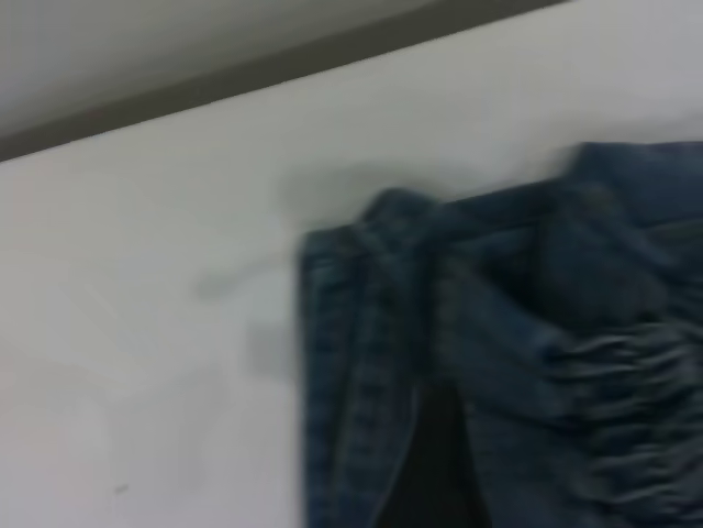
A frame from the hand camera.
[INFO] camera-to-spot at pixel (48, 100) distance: 34.5 cm.
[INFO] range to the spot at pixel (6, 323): 30.1 cm.
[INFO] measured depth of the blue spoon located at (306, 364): Blue spoon not found.
